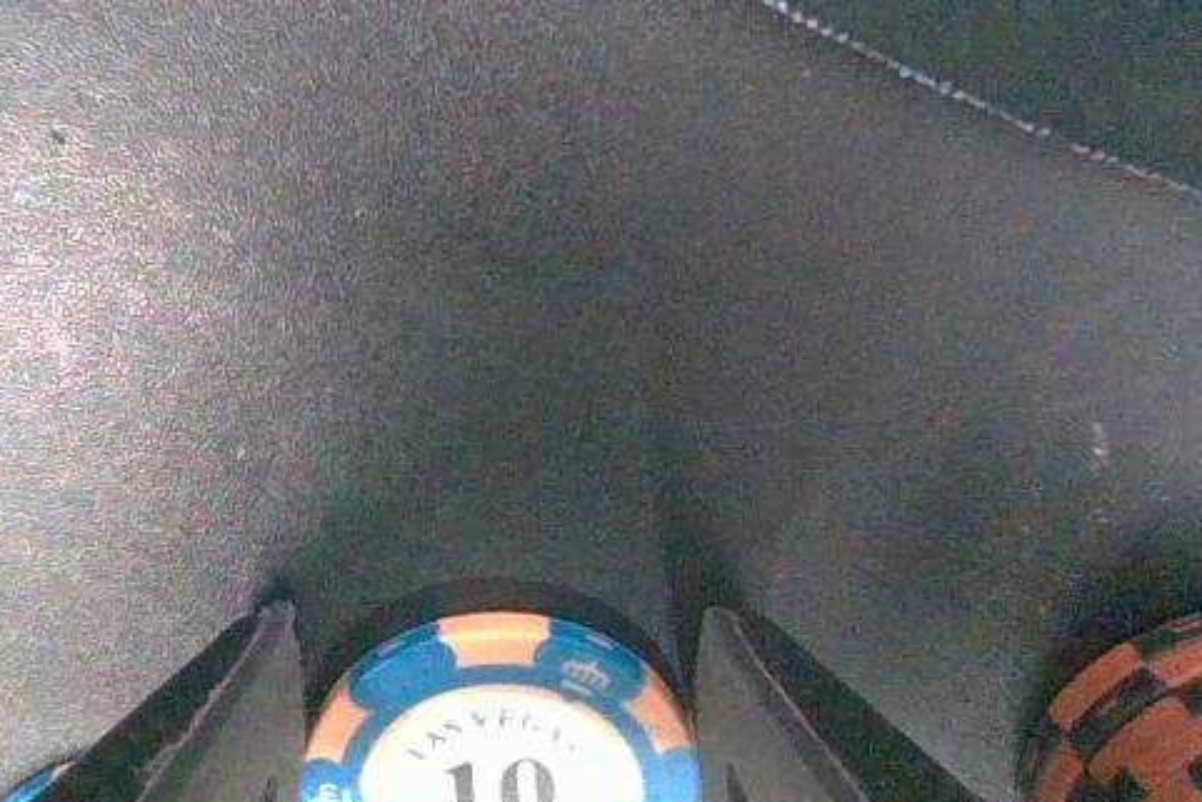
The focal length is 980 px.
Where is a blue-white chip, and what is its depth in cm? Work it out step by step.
Location: (501, 768)
Opposite edges: (306, 765), (695, 765)
Size in pixels = 695 - 306 = 389 px
Physical size ≈ 3.7 cm
Distance from the camera = focal length · physical size / size in pixels = 980 · 3.7 / 389 = 9.3 cm
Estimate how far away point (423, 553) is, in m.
0.092
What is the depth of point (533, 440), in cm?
8.8
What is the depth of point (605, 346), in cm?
8.4
